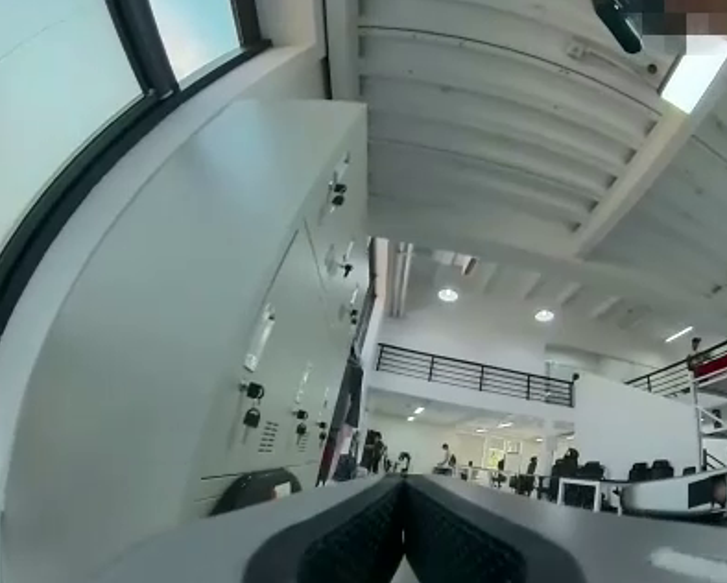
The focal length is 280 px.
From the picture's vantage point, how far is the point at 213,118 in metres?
0.729

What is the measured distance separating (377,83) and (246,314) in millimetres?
1770

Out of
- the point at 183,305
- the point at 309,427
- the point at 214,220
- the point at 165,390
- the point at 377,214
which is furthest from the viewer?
the point at 377,214

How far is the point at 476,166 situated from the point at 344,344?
156.0cm

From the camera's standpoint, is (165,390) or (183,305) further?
(183,305)

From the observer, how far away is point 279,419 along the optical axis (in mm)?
536

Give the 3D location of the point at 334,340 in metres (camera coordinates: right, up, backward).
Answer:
(-0.097, -0.161, -0.921)

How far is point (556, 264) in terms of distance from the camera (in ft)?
6.343

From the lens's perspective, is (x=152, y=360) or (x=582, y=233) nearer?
(x=152, y=360)

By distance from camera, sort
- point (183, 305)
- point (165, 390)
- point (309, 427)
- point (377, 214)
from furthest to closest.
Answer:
point (377, 214) > point (309, 427) > point (183, 305) > point (165, 390)

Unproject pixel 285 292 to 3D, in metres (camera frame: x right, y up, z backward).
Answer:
(-0.138, 0.000, -0.490)

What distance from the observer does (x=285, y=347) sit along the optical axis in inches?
20.58

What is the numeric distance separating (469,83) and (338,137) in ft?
4.336

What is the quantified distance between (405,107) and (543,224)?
1.364 m

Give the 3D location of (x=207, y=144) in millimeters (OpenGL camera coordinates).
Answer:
(-388, 372, -640)

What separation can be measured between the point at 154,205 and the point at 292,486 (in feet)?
2.214

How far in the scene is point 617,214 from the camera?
57.43 inches

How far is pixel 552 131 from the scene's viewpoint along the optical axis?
1406mm

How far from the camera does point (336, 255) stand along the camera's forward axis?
2.525 feet

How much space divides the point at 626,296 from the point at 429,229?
189.6 cm

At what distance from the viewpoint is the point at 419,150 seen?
72.86 inches

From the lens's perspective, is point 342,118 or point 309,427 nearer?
point 342,118

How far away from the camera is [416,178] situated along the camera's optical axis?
2052 millimetres
